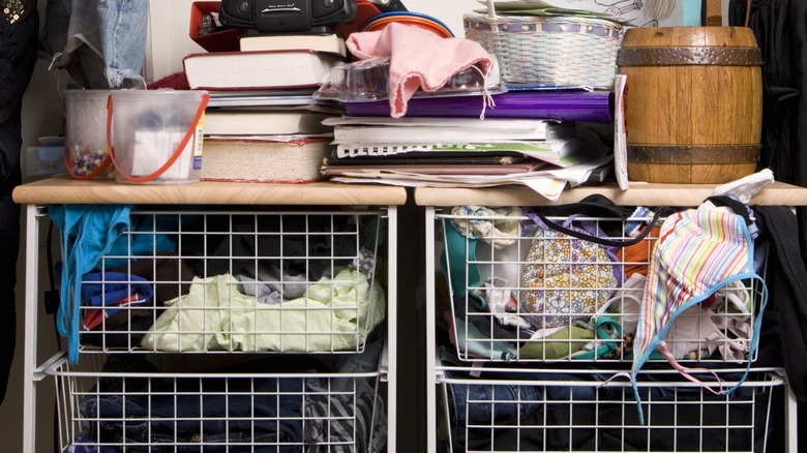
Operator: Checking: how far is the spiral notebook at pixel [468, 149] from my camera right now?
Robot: 4.7 ft.
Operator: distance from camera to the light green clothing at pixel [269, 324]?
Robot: 4.8 ft.
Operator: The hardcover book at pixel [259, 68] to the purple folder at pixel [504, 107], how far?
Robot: 1.0 ft.
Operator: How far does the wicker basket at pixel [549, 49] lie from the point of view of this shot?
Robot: 4.8 ft.
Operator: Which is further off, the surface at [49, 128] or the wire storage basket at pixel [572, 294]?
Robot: The surface at [49, 128].
